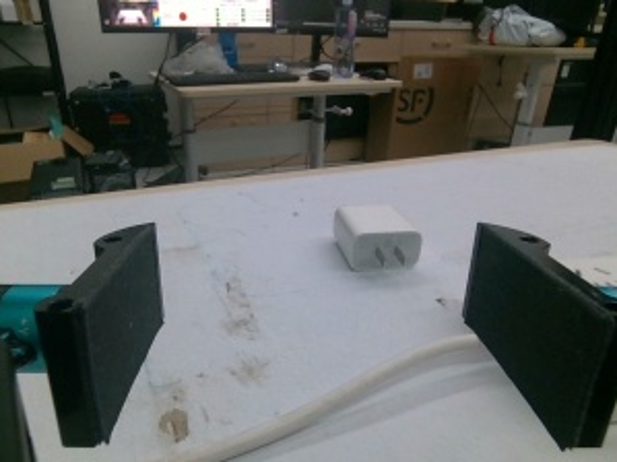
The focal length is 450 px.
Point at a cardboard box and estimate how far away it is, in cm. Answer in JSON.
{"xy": [417, 116], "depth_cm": 260.7}
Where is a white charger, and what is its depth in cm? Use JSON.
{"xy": [378, 240], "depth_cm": 28.6}
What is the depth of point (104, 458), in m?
0.168
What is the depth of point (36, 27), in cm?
265.5
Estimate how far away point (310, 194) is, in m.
0.426
